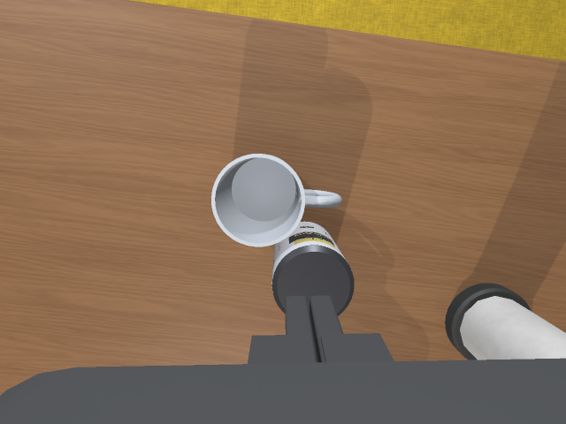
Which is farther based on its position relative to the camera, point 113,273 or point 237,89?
point 113,273

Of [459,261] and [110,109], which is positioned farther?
[459,261]

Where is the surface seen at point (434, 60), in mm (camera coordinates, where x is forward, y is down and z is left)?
(397, -157, -157)

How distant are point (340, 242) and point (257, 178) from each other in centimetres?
11.5

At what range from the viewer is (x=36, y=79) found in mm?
397

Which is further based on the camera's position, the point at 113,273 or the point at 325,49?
the point at 113,273

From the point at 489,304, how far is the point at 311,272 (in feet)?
0.724

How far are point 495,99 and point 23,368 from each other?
23.70 inches

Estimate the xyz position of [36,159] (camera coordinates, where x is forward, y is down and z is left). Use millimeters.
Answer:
(408, -56, 261)

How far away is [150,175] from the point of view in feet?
1.351

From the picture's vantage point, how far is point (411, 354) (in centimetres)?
44.3

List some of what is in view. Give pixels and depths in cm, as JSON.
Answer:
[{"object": "can", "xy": [311, 268], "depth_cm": 30.2}, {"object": "mug", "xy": [263, 200], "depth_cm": 41.3}]

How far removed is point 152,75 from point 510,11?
48.47 inches

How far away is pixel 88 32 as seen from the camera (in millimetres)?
391

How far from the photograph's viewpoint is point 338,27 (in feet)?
3.863

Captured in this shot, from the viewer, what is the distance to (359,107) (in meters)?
0.404

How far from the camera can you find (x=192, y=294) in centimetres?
43.1

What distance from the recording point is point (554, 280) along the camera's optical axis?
0.432m
